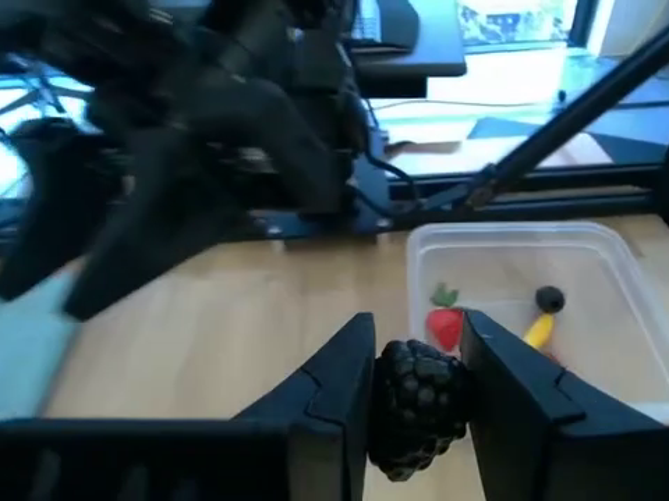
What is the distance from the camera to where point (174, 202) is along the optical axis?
188mm

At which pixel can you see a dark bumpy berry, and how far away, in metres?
[414, 393], 0.089 metres

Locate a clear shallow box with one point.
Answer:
[556,313]

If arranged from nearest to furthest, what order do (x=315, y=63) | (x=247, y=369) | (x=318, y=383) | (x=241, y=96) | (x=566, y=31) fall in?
(x=318, y=383) → (x=241, y=96) → (x=315, y=63) → (x=247, y=369) → (x=566, y=31)

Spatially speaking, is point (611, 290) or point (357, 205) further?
point (357, 205)

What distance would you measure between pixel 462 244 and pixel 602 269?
0.477 ft

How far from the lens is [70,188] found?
9.20 inches

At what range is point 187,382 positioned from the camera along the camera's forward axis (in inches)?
14.29

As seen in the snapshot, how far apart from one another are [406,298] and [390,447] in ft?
1.04

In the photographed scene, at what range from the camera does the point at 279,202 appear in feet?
0.68

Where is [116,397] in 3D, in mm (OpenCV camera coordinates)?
(-166, 113, 360)

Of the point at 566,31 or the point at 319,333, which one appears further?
the point at 566,31

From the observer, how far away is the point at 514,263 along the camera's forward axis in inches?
16.13

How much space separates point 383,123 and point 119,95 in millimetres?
467

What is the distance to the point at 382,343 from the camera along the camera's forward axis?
1.207ft

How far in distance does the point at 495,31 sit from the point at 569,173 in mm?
2765

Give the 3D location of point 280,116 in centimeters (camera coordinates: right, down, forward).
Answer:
(-2.0, -5.1, 17.3)

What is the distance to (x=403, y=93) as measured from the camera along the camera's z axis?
663 millimetres

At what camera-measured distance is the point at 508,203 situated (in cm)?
45.9
